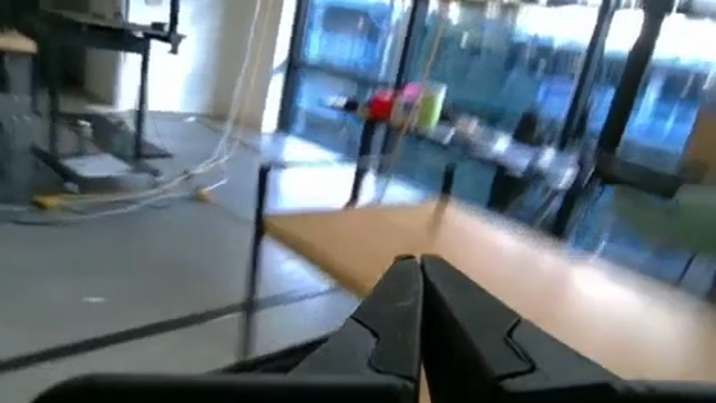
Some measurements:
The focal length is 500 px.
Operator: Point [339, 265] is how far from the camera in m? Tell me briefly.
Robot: 0.27 m from the camera.
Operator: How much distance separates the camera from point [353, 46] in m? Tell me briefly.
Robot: Roughly 4.52 m from the viewpoint.
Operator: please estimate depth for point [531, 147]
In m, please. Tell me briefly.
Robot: 3.03 m, roughly.
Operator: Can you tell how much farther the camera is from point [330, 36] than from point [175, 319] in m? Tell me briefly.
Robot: That's about 2.82 m.
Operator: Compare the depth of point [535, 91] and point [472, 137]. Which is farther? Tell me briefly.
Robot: Point [535, 91] is the farther one.
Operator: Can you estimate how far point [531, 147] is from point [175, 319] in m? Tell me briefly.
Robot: About 2.23 m apart.
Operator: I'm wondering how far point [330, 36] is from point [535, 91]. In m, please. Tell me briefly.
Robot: Around 2.05 m, point to point.
